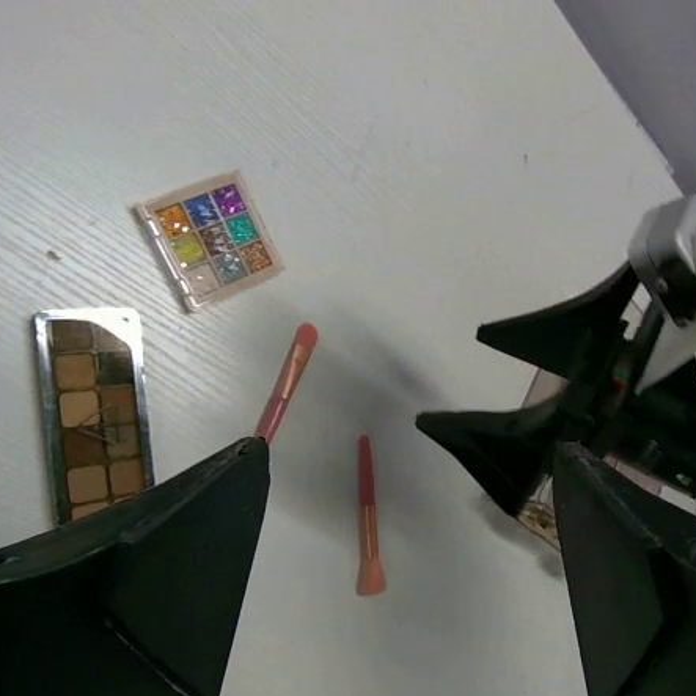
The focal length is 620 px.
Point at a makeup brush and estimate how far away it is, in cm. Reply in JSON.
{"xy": [369, 574], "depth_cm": 45.1}
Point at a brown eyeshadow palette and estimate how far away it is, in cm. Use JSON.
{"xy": [90, 360], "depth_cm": 34.1}
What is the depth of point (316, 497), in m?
0.433
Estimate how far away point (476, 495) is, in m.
0.530
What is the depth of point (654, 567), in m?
0.079
